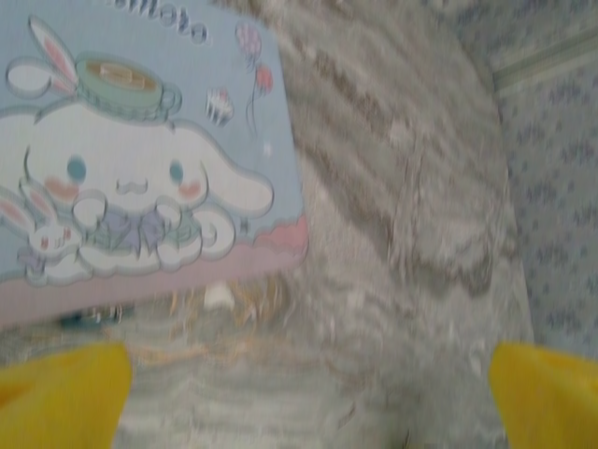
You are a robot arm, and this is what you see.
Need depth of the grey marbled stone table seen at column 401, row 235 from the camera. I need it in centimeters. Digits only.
38
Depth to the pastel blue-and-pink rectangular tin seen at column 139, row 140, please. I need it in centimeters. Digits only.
14
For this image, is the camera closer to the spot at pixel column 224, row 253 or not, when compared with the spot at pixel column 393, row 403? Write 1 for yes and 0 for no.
1
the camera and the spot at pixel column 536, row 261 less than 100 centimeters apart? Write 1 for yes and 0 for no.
1
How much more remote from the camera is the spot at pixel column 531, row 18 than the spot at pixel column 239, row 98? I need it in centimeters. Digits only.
43
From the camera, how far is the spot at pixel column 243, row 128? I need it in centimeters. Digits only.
17
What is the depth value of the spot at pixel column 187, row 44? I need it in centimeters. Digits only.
16
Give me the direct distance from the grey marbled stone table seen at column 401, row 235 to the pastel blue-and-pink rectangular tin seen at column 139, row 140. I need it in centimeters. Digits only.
30
